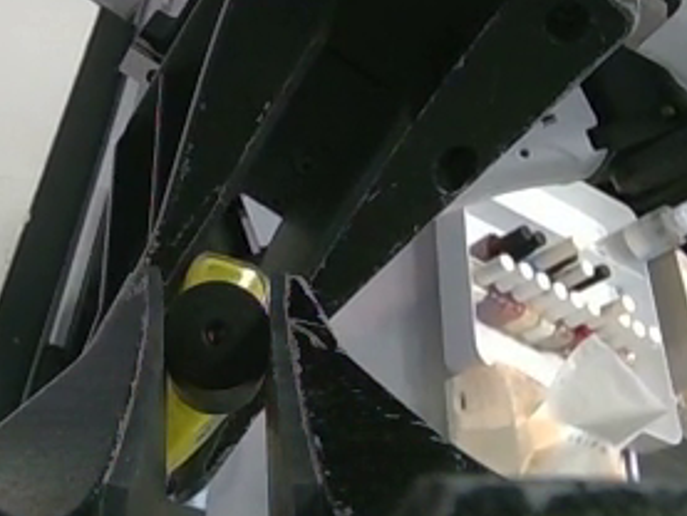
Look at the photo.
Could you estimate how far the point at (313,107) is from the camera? Close to 19.5 cm.
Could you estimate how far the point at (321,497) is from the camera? Close to 7.0 cm.
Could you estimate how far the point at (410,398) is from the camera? Close to 78.8 cm.
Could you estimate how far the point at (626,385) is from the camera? Close to 76.0 cm.
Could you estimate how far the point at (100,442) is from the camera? Close to 8.3 cm.
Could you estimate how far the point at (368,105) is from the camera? Close to 19.7 cm.
